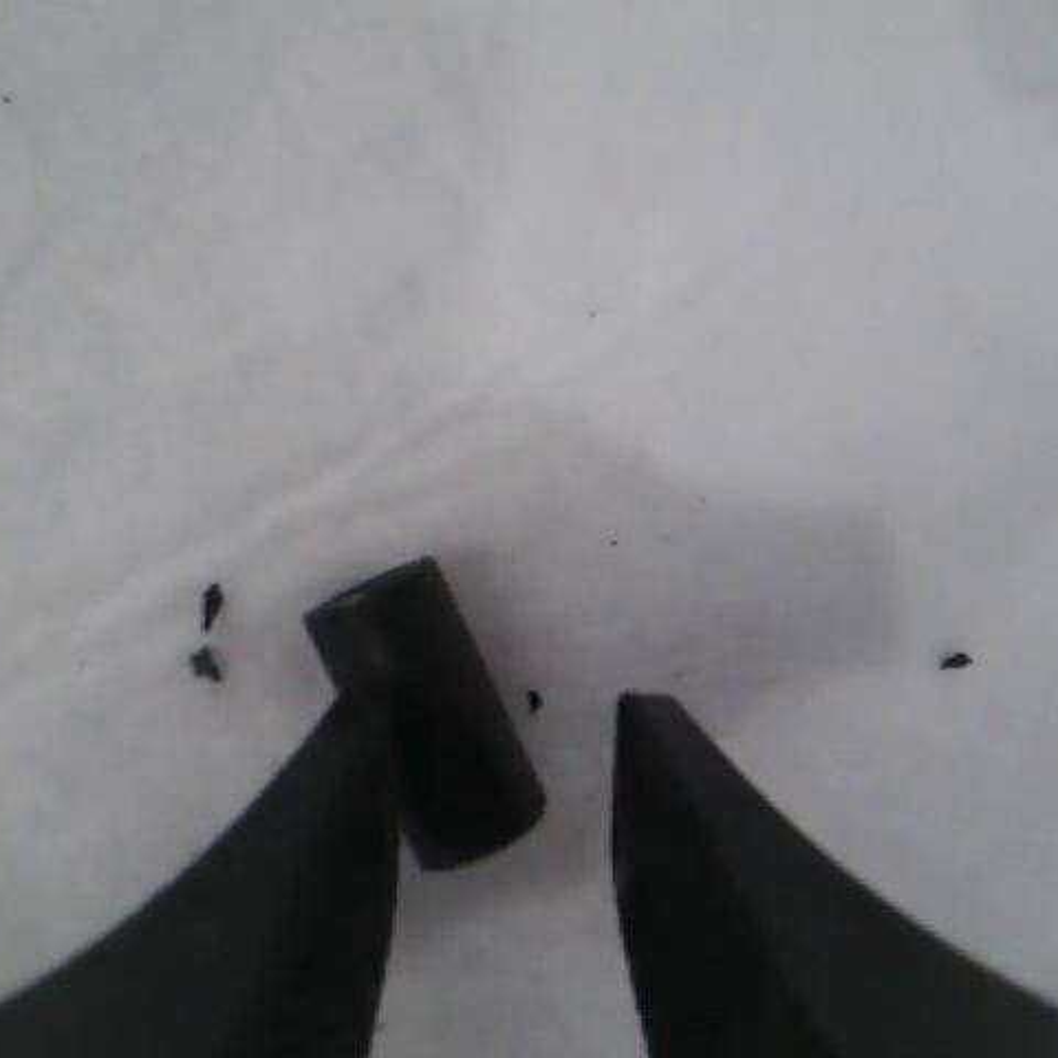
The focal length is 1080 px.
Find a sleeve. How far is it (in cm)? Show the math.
Position in the image: (428, 708)
Opposite edges: (366, 582), (493, 852)
Span in the image = √((493 − 366)² + (852 − 582)²) = 298 px
Actual span ≈ 3.5 cm
Depth = focal length × actual span ÷ span in the image = 1080 × 3.5 ÷ 298 = 12.7 cm
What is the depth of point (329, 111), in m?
0.14
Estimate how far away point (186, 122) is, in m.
0.14
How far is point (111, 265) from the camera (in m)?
0.13
